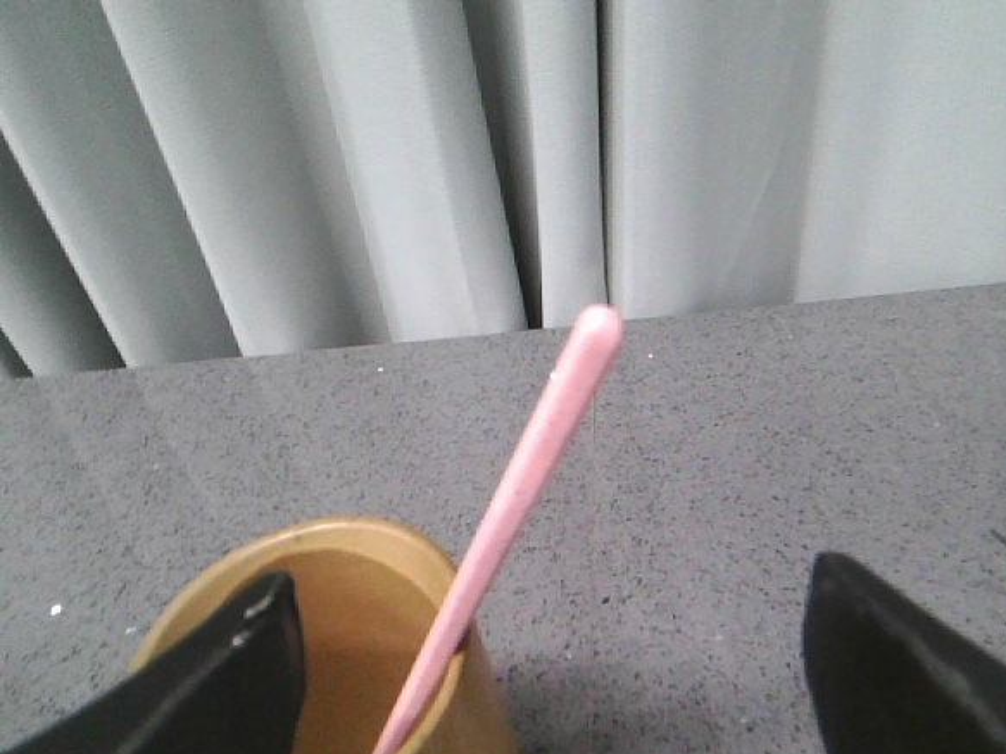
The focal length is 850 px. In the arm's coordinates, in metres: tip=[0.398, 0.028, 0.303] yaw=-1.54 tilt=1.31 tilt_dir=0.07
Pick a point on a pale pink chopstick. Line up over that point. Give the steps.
Pale pink chopstick: pixel (592, 345)
Going straight down, the gripper lands: below the image
Offset right in the image ≈ 0.009 m
Offset up in the image ≈ 0.033 m
Image right, in the arm's axes = (cos(yaw), sin(yaw)) = (cos(-1.54), sin(-1.54)) = (0.031, -1.000)
Image up, in the arm's axes = (-sin(yaw), cos(yaw)) = (1.000, 0.031)
Move = offset right · image right + offset up · image up = 0.009 · (0.031, -1.000) + 0.033 · (1.000, 0.031) = (0.033, -0.008) m
Target = tip + move = (0.398, 0.028) + (0.033, -0.008) = (0.431, 0.020) m
Distance to move = √(0.033² + (-0.008)²) = 0.034 m
Lined up before the move (within 0.02 m)? 0.034 ≥ 0.02, so no
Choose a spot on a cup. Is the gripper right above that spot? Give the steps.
Cup: pixel (373, 578)
Going straight down, the gripper lands: below the image
Offset right in the image ≈ -0.065 m
Offset up in the image ≈ 0.081 m
Image right, in the arm's axes = (cos(yaw), sin(yaw)) = (cos(-1.54), sin(-1.54)) = (0.031, -1.000)
Image up, in the arm's axes = (-sin(yaw), cos(yaw)) = (1.000, 0.031)
Move = offset right · image right + offset up · image up = -0.065 · (0.031, -1.000) + 0.081 · (1.000, 0.031) = (0.079, 0.068) m
Target = tip + move = (0.398, 0.028) + (0.079, 0.068) = (0.477, 0.096) m
Distance to move = √(0.079² + 0.068²) = 0.104 m
Lined up (within 0.02 m)? 0.104 ≥ 0.02, so no
